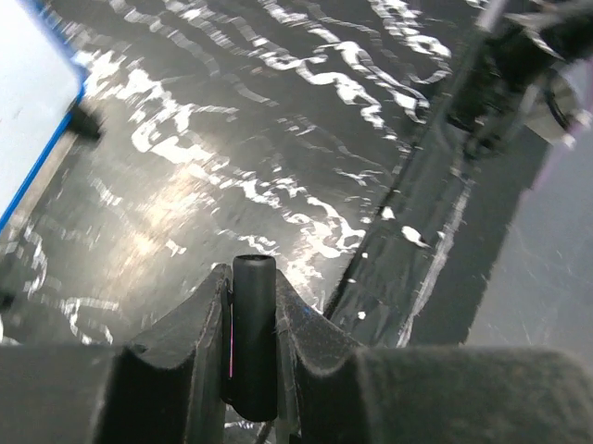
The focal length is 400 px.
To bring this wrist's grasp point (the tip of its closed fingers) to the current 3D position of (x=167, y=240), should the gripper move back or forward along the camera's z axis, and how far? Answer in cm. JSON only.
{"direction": "forward", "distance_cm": 16.6}

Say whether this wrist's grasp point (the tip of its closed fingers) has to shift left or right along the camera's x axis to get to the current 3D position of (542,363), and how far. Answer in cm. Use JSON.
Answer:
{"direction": "right", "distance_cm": 3.8}

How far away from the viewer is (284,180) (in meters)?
0.356

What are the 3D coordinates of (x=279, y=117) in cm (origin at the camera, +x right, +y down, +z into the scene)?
(-1.7, -9.5, 36.8)

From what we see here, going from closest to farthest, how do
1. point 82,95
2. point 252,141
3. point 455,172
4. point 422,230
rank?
point 82,95 < point 252,141 < point 422,230 < point 455,172

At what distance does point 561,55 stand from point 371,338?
0.305 metres

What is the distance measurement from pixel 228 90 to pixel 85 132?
0.129m

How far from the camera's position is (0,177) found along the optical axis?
0.823 ft

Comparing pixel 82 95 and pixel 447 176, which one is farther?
pixel 447 176

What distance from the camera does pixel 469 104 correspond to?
1.404 feet

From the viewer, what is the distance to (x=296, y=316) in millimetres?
93

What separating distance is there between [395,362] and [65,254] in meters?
0.316

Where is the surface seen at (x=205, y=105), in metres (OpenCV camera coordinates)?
(-0.082, -0.103, 0.350)

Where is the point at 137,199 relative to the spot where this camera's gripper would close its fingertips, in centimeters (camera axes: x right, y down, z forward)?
(-11.1, -3.8, 16.6)

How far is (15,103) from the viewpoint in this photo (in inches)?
9.61

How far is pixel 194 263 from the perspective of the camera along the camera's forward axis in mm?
316

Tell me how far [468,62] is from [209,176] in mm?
308

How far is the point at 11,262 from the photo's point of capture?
0.276m

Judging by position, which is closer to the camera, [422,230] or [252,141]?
[252,141]

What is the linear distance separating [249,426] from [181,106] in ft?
0.884

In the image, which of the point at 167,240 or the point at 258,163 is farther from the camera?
the point at 258,163

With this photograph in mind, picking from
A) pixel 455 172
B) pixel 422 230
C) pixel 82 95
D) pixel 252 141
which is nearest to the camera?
pixel 82 95

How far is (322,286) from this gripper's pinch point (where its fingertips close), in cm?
20.2

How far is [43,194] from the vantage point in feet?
0.964

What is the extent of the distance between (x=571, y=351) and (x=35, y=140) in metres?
0.499

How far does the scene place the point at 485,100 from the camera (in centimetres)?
43.0

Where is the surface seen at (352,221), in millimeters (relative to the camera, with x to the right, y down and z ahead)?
(49, 0, 366)
